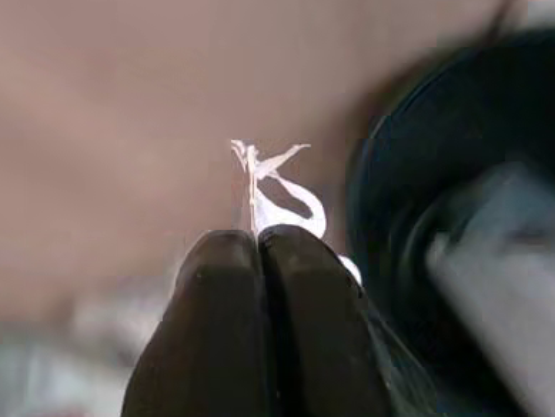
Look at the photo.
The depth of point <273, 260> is 3.1 inches.
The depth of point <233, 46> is 11.7 inches.
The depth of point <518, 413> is 15.8 inches.
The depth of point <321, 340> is 2.5 inches.
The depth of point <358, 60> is 14.2 inches.
